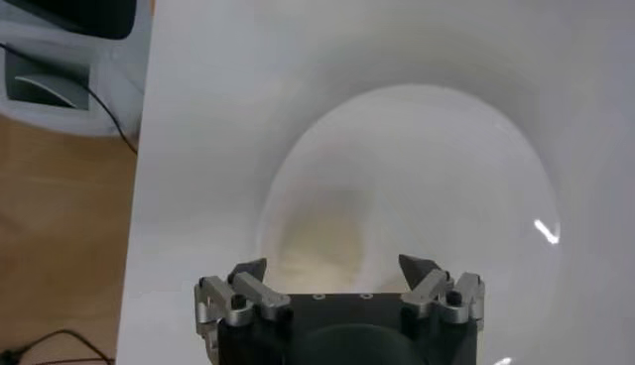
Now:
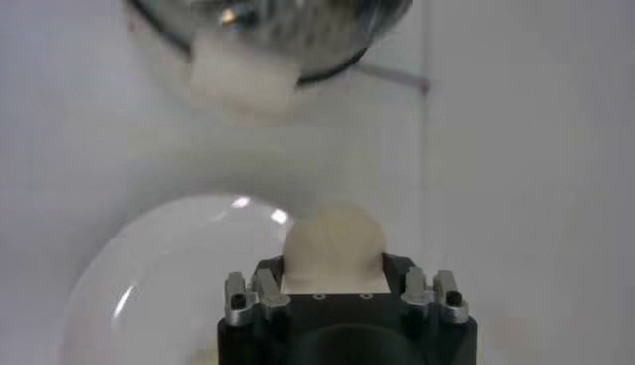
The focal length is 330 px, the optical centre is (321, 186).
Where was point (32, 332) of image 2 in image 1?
[243, 227]
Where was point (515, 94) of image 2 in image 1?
out of view
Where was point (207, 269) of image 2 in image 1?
[420, 173]
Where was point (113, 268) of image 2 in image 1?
[319, 163]
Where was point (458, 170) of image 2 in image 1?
out of view
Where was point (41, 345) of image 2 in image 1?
[252, 242]
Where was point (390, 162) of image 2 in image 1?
out of view
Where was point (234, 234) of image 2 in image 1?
[453, 131]
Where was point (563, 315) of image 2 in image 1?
out of view
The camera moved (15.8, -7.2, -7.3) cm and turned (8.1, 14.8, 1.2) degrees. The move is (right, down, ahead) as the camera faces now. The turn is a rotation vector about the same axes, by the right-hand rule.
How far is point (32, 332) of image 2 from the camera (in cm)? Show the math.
Match in image 1: (243, 227)
Lens distortion: small
Without the rotation = (243, 227) rotated by (-8.1, -14.8, -1.2) degrees = (142, 286)
Shift in x = 142 - 32 = 110 px
Pixels from centre = 142 - 321 = -179 px
Depth = (focal length × move right - pixels from centre × move ahead) / shift = (330 × 15.8 - (-179) × (-7.3)) / 110 = (5214 - 1306.7) / 110 = 3907.3 / 110 = 35.5 cm
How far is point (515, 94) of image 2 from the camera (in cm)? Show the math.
Match in image 1: out of view, so can't triangulate
Estimated depth ≈ 68.1 cm
